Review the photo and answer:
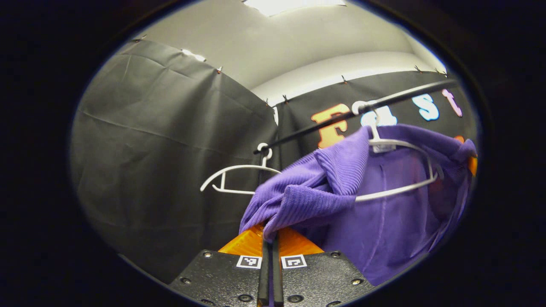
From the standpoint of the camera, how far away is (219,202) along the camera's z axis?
527mm

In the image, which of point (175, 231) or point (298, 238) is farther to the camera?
point (175, 231)

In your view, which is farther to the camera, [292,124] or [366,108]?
[292,124]

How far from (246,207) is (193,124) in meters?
0.521

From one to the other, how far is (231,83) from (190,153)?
0.686m

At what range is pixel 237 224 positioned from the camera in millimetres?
542

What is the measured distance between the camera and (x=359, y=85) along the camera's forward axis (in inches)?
27.78

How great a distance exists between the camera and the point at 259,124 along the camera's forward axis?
3.224 ft

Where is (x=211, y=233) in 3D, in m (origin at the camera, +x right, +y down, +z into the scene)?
(-0.246, 0.361, 0.430)

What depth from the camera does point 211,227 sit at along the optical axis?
1.458 feet

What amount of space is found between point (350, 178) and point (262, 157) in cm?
38.6

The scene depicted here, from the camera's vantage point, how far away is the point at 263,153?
0.492 meters

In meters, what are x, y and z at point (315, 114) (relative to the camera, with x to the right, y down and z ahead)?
(0.318, -0.346, 0.927)

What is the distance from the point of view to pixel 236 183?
643mm

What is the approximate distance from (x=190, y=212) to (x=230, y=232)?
8.31 inches

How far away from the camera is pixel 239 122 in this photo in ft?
2.636

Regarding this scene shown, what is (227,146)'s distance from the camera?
0.679 meters

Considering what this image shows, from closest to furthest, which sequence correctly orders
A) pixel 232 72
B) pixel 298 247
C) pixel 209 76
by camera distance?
pixel 298 247 < pixel 209 76 < pixel 232 72

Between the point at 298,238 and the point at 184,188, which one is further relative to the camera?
the point at 184,188

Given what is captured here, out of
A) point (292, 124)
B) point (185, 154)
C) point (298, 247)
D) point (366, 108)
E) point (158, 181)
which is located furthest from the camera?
point (292, 124)

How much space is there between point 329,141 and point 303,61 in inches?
82.13

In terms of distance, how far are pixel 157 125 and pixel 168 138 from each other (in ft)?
0.284

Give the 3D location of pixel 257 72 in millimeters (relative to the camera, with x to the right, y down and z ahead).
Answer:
(-276, -1812, 2152)
